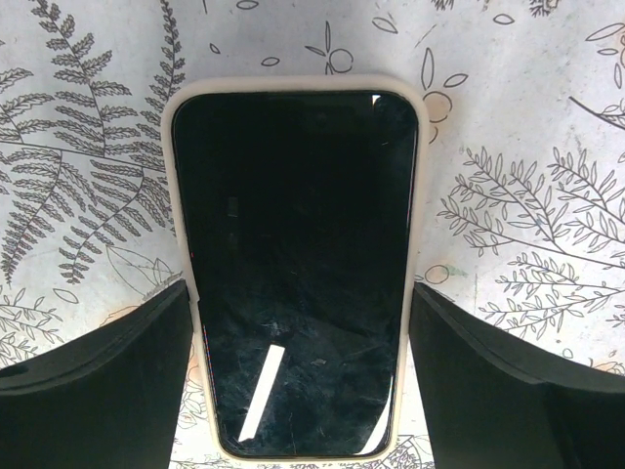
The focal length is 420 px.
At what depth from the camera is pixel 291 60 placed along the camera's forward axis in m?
0.12

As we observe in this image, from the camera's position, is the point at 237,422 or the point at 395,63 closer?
the point at 395,63

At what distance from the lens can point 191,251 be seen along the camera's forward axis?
0.14 m

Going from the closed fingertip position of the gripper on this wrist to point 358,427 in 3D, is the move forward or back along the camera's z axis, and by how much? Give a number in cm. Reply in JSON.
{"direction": "forward", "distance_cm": 2.4}

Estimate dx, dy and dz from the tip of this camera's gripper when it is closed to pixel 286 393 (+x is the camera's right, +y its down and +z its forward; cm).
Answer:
(-0.7, 4.3, 1.7)

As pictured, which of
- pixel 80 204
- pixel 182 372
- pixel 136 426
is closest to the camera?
pixel 136 426

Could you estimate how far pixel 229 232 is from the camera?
0.14 m

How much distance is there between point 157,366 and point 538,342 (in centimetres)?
14.4

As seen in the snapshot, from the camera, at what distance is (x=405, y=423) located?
7.23 inches

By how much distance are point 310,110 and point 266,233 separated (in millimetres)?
41

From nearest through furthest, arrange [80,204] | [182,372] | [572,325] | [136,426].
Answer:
1. [136,426]
2. [182,372]
3. [80,204]
4. [572,325]

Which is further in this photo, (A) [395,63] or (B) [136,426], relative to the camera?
(A) [395,63]

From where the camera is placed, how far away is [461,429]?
8.4 cm

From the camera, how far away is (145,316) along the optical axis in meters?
0.11

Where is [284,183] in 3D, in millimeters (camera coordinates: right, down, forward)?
(-9, -16, 130)

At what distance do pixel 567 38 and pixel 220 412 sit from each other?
17.8cm

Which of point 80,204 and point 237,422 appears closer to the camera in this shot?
point 80,204

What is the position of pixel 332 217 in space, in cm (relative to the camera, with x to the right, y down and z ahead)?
(0.6, -0.5, 13.5)

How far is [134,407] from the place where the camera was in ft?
0.28

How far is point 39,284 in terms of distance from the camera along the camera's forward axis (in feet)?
0.49

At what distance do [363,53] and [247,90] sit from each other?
0.04 m

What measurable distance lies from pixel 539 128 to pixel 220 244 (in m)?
0.11

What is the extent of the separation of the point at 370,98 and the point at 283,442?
0.14 meters

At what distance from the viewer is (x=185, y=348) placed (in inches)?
4.60

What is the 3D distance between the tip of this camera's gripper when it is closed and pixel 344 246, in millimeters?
23

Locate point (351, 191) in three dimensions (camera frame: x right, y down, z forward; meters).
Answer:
(0.012, -0.013, 0.131)

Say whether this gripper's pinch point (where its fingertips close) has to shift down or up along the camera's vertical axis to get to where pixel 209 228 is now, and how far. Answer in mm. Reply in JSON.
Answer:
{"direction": "up", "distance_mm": 22}
